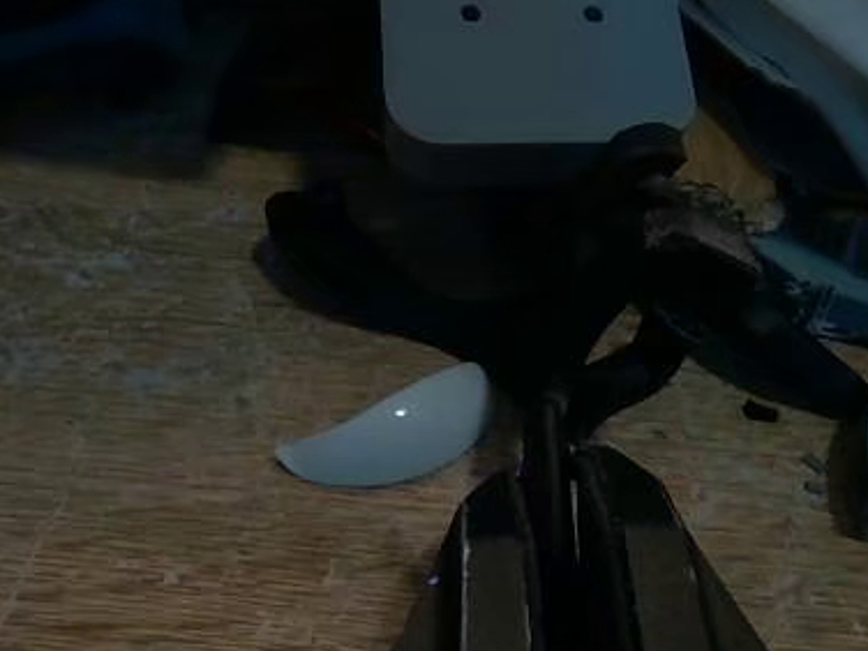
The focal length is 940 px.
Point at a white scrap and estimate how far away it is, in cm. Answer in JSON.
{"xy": [388, 437], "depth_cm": 13.2}
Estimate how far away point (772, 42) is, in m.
0.167
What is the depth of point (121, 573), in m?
0.118
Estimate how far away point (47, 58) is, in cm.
18.8
